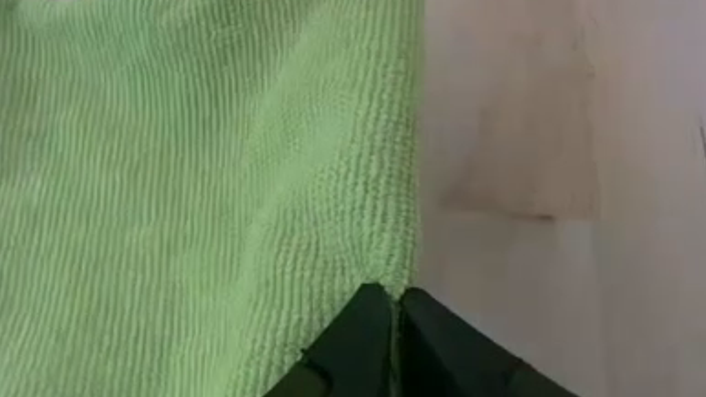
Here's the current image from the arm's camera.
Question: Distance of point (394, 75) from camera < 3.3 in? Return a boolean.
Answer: False

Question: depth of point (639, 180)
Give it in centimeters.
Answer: Estimated at 16.9 cm.

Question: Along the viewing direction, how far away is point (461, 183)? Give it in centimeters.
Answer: 16.8 cm, roughly.

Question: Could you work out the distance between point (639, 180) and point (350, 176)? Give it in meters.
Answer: Approximately 0.093 m.

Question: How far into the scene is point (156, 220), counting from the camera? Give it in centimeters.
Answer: Its depth is about 16.0 cm.

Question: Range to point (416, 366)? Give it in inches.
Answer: Approximately 3.3 in.

